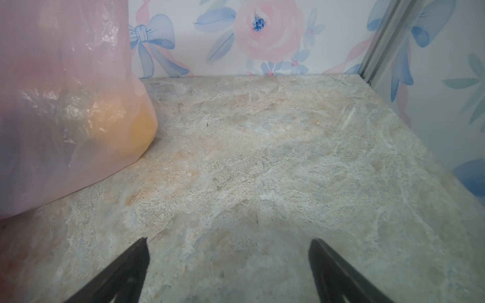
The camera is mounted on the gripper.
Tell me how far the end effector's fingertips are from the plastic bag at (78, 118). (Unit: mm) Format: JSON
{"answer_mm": 187}

